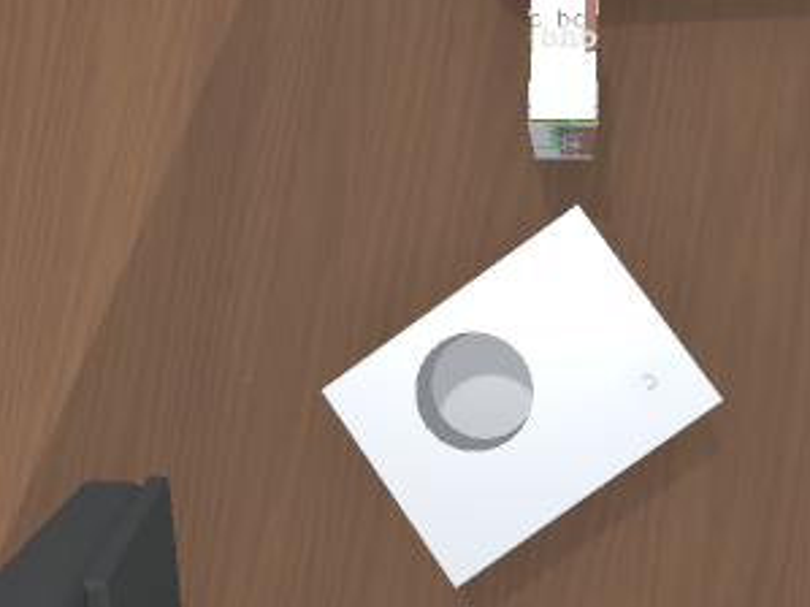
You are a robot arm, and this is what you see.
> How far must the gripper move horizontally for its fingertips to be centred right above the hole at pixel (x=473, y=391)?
about 4 cm
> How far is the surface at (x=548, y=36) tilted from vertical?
about 90°
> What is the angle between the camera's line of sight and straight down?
about 10°
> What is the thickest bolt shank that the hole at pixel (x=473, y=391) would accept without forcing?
about 4 cm
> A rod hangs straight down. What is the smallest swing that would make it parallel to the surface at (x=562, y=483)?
about 90°
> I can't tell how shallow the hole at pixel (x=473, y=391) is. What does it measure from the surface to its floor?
about 4 cm
